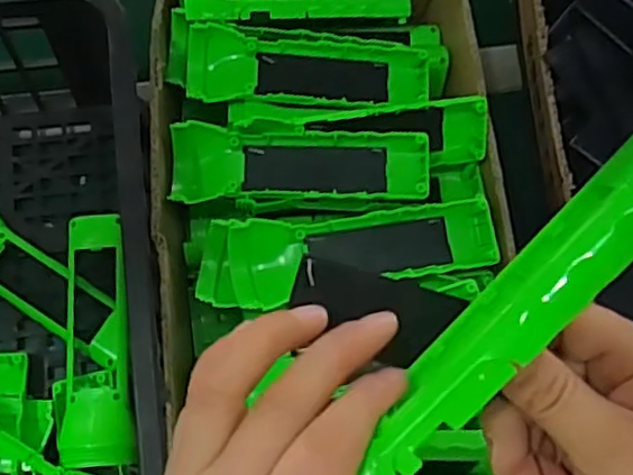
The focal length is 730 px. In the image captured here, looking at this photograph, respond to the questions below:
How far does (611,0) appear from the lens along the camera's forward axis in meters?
0.54

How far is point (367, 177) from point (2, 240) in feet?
0.84

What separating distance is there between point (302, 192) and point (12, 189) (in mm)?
227

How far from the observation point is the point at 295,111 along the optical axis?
0.49m

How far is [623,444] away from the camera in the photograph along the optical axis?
0.24 m

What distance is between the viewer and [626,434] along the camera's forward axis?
24.1 centimetres

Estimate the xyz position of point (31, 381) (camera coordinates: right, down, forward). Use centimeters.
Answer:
(-19.2, 9.7, 47.9)

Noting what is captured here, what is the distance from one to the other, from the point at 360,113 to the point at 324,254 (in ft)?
0.32

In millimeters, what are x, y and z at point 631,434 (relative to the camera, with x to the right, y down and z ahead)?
(101, 63, 241)

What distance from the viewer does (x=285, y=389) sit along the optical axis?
22.4 cm

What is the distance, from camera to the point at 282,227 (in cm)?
43.5

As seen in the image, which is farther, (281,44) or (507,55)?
(507,55)

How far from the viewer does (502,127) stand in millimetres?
621

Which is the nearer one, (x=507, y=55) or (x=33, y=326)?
(x=33, y=326)

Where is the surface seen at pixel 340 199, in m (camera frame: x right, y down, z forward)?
(0.015, -0.024, 0.469)

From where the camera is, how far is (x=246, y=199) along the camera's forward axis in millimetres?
467

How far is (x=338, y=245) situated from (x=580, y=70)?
22.5cm

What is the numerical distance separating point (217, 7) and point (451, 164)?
0.20 m

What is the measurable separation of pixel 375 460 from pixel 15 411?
32.8 cm

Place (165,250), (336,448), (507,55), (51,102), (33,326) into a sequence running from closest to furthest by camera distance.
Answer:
(336,448), (165,250), (33,326), (51,102), (507,55)

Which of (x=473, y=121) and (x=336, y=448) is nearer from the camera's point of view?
(x=336, y=448)

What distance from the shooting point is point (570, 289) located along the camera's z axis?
0.681 feet

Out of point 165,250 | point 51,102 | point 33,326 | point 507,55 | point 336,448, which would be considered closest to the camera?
point 336,448
